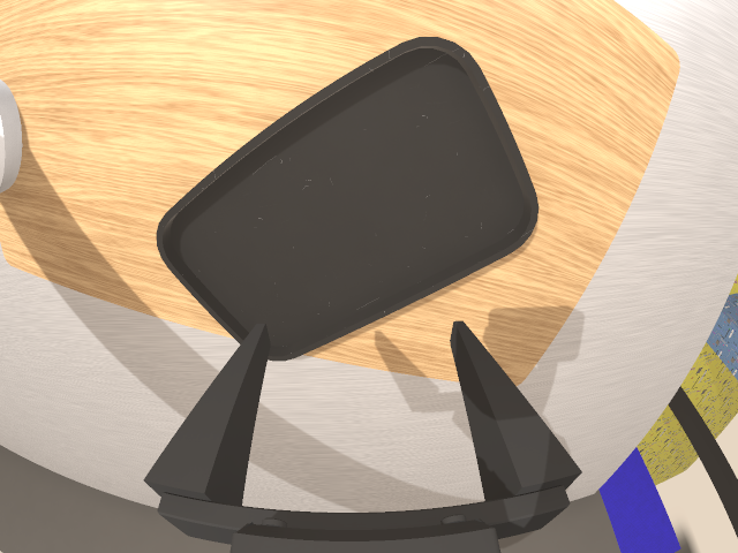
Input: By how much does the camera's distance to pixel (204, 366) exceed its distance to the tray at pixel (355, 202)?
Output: 6.8 centimetres
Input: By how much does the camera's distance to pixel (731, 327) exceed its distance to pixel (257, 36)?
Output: 101.6 centimetres
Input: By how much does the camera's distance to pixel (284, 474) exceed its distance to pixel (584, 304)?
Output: 11.9 centimetres
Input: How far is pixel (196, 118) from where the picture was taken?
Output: 14.6 centimetres
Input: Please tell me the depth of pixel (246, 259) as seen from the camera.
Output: 18.5 centimetres
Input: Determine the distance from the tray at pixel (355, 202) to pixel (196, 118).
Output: 9.3 centimetres
